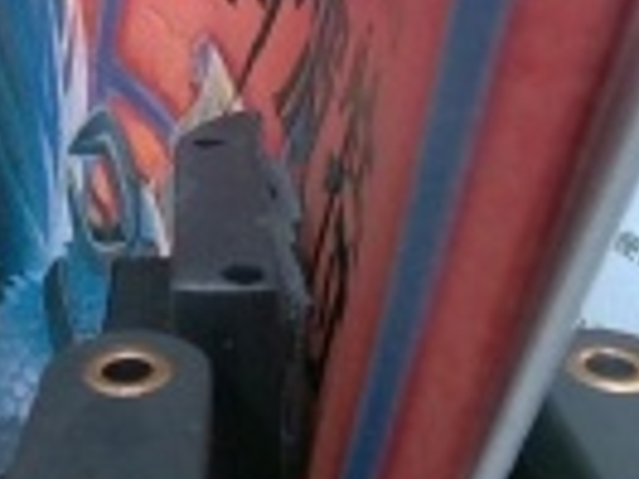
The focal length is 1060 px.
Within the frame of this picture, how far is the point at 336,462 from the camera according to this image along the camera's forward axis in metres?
0.077

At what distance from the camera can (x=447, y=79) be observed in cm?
6.0

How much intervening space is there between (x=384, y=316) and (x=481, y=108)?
0.018 metres

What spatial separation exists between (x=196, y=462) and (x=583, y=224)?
2.7cm

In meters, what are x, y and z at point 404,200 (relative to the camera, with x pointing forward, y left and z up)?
(0.066, -0.005, 0.003)

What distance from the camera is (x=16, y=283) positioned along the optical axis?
7.22 inches

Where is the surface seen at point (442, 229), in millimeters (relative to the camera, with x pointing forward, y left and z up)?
(62, -7, 1)

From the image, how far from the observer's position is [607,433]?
68 millimetres

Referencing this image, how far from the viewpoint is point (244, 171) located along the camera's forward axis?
0.099 m

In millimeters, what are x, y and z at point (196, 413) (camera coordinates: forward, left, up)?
(67, 8, -11)

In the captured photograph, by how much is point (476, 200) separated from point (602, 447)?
0.75 inches

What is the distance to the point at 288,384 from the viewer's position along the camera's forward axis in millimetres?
84

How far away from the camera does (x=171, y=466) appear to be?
0.206 ft

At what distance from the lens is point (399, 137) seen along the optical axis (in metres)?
0.067

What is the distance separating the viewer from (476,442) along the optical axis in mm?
61
